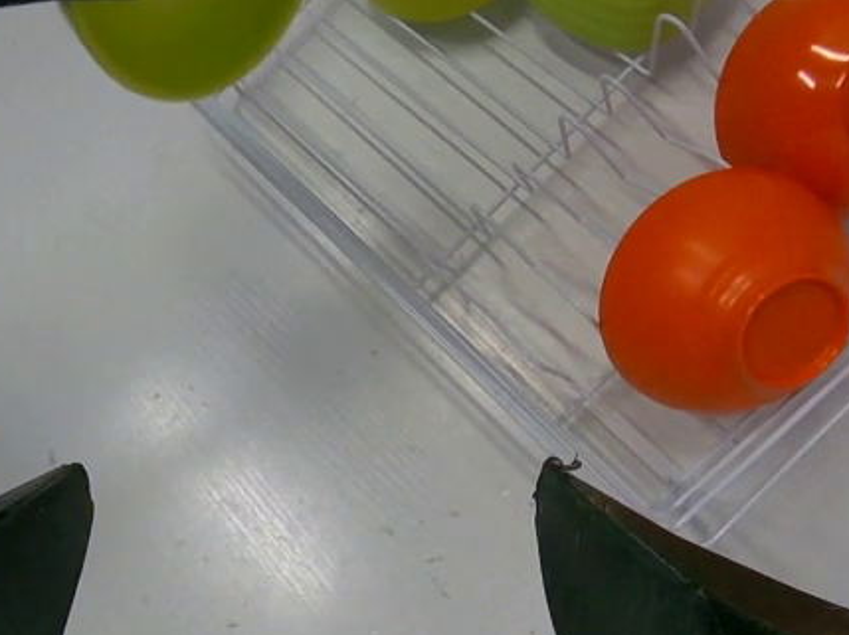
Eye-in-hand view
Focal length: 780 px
Which direction, left or right, aligns the end effector with the orange bowl located at [727, 303]?
1) right
2) left
1) right
I need to center on the rack located at [475, 157]. Shift left or right?
1) left
2) right
2) right
remaining fingertip advance to the rack located at [475, 157]?
1) 166 mm
2) 322 mm
3) 85 mm
2) 322 mm
